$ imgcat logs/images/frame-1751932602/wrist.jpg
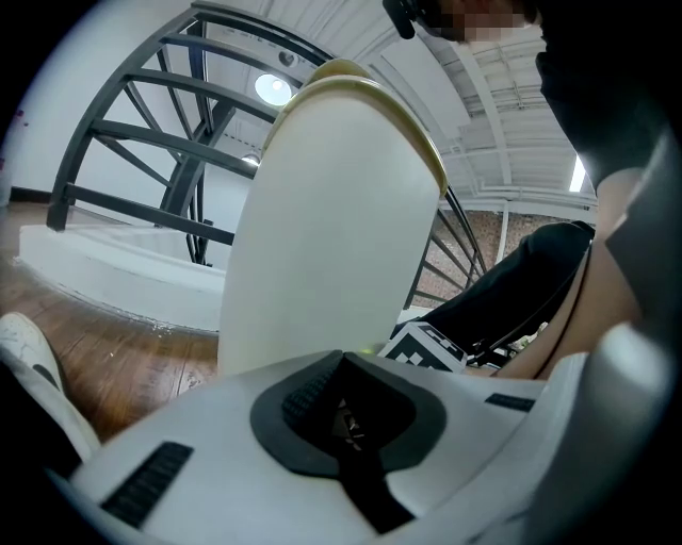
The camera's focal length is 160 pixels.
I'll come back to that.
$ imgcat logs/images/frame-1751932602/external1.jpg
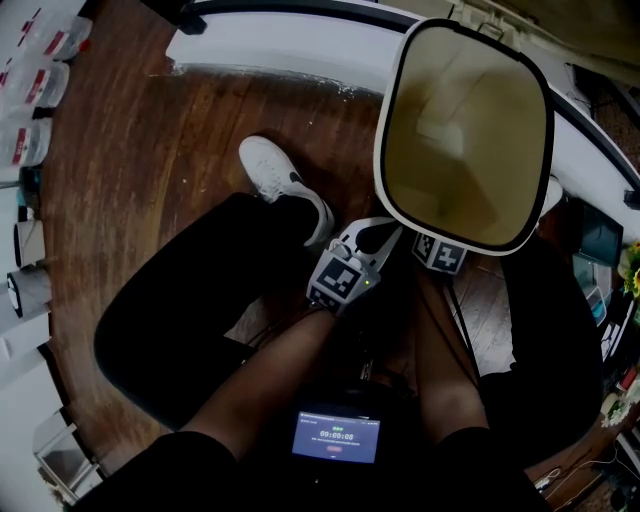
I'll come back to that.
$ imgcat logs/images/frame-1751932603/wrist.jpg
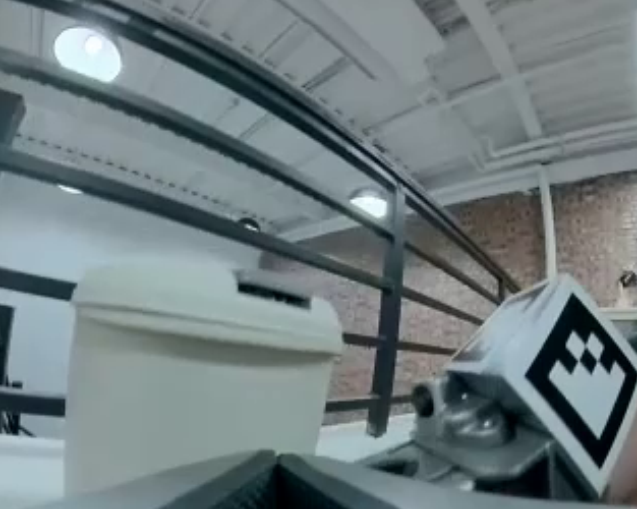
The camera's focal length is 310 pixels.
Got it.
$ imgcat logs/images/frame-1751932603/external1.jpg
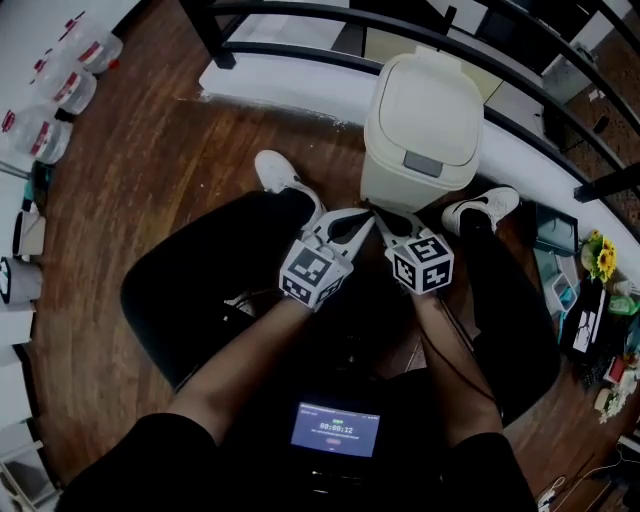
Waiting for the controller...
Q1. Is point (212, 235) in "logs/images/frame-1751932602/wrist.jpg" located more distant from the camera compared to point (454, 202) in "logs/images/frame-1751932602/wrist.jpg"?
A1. No

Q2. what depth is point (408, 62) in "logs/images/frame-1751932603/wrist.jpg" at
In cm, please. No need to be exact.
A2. Roughly 314 cm from the viewpoint.

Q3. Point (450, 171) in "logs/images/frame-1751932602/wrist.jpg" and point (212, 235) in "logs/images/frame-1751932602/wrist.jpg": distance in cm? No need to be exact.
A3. Straight line: 535 cm.

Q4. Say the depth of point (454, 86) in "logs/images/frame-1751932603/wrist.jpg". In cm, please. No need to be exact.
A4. 379 cm, roughly.

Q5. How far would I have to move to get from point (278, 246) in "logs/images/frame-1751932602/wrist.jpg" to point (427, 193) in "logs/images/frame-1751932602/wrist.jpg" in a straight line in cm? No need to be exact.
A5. Roughly 19 cm in a straight line.

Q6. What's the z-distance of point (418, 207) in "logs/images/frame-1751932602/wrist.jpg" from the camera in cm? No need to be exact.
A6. Approximately 17 cm.

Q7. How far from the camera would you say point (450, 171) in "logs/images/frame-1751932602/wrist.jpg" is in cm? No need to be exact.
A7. Approximately 355 cm.

